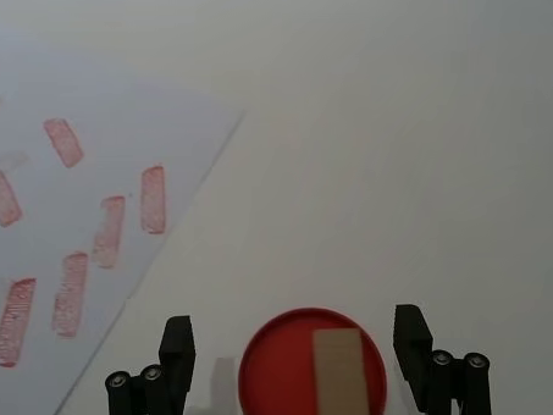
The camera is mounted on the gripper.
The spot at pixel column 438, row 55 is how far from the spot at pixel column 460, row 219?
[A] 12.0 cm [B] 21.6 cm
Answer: A
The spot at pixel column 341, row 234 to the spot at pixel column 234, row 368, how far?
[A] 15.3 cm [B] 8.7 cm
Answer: B
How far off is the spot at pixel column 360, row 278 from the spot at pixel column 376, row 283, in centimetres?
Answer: 0.8 cm.
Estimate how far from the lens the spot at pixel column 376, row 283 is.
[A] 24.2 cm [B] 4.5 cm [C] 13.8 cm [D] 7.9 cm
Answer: A
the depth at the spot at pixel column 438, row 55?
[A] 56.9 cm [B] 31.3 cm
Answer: B
